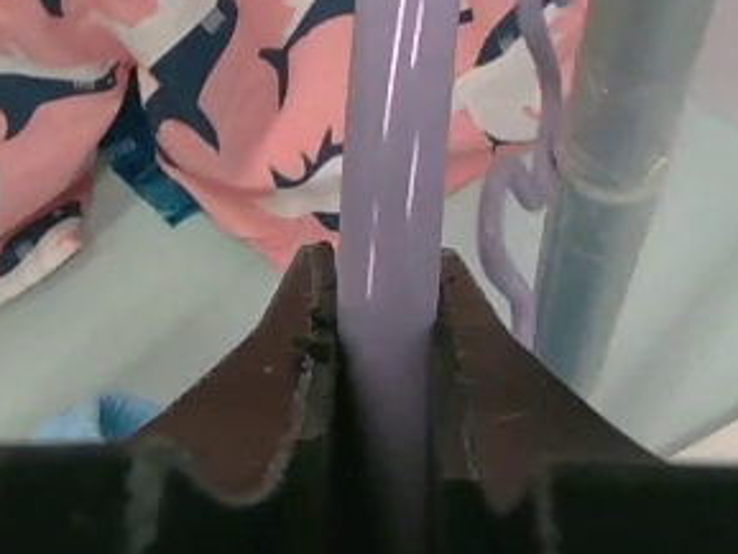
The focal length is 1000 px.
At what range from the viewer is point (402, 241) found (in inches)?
4.18

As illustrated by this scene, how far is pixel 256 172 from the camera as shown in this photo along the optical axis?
21.40 inches

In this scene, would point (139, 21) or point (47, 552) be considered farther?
point (139, 21)

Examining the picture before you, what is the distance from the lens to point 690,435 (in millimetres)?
532

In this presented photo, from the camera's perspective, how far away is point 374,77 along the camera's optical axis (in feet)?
0.342

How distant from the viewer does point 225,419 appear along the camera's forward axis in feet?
0.286

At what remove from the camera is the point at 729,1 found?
556 mm

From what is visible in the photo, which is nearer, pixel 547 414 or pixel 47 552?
pixel 47 552

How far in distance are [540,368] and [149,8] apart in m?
0.389

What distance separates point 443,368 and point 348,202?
0.021m

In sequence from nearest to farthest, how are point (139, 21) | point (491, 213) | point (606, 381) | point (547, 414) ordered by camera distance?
point (547, 414) → point (139, 21) → point (606, 381) → point (491, 213)

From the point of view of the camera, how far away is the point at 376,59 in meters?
0.104

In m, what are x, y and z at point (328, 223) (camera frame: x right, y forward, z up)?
(-0.023, 0.574, 0.032)

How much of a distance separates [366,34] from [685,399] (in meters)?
0.478

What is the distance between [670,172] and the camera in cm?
60.6

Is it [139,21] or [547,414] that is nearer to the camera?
[547,414]

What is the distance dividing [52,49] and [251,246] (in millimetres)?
167

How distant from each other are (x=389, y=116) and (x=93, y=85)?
425 mm

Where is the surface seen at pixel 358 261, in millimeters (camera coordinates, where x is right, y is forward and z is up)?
(-1, 107, 2)

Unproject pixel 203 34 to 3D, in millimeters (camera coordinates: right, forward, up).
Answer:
(-79, 468, 116)

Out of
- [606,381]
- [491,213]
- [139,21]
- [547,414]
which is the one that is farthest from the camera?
[491,213]

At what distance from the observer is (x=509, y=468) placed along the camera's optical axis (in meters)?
0.074

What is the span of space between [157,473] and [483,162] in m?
0.559
